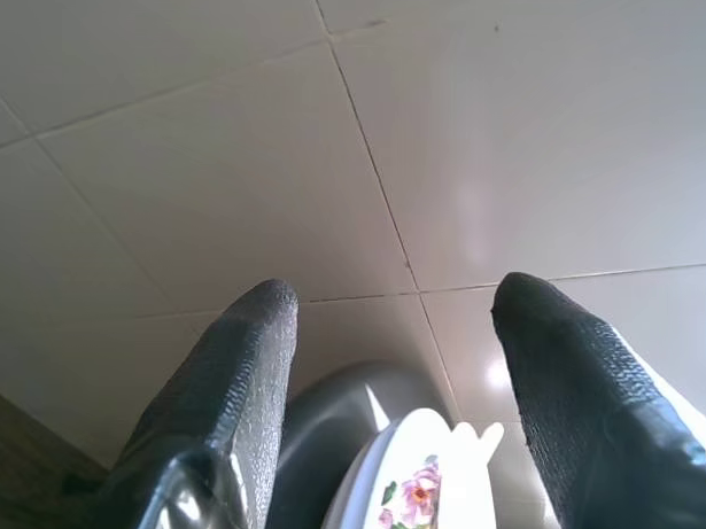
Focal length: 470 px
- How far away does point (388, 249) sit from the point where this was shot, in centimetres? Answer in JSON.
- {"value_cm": 36}
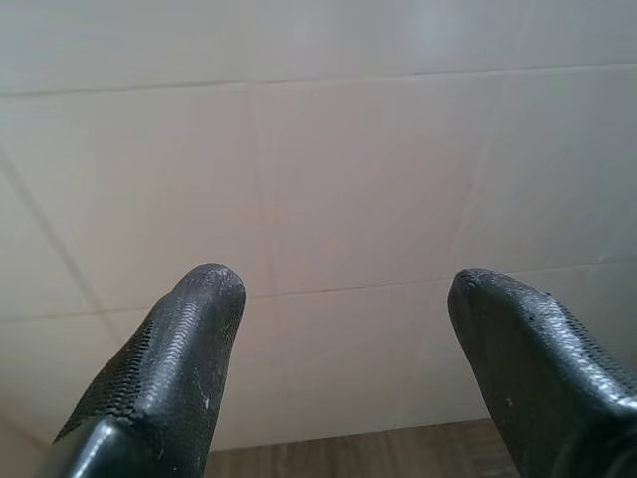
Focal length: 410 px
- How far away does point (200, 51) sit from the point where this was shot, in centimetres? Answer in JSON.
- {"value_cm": 26}
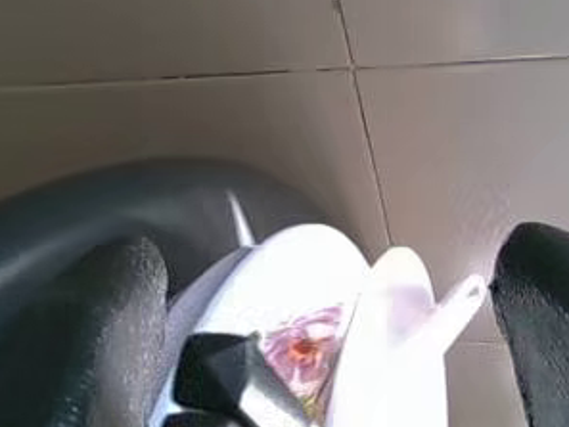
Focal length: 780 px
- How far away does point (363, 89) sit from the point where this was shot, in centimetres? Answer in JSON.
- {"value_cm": 35}
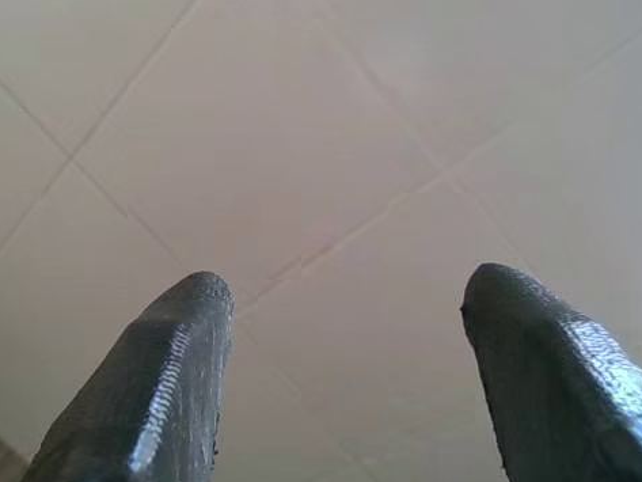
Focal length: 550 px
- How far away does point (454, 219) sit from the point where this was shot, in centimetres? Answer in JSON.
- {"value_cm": 39}
